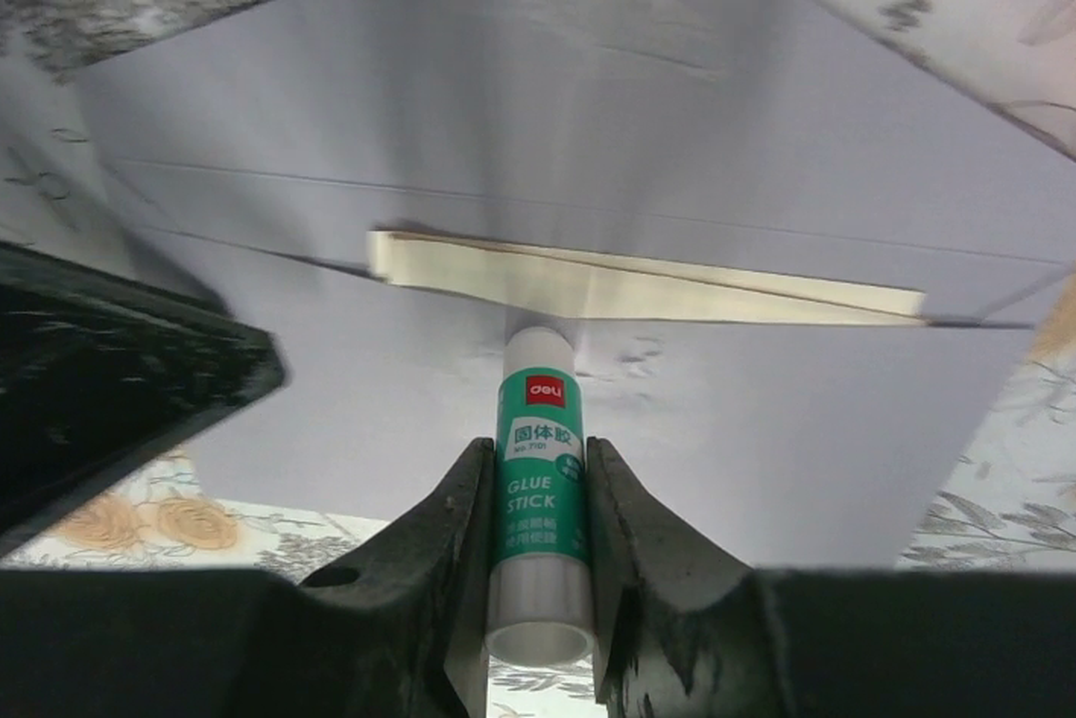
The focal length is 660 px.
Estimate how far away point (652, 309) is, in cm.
15.9
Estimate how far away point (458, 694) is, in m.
0.083
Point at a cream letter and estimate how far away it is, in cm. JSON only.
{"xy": [655, 285], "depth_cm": 15.5}
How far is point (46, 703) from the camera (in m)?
0.030
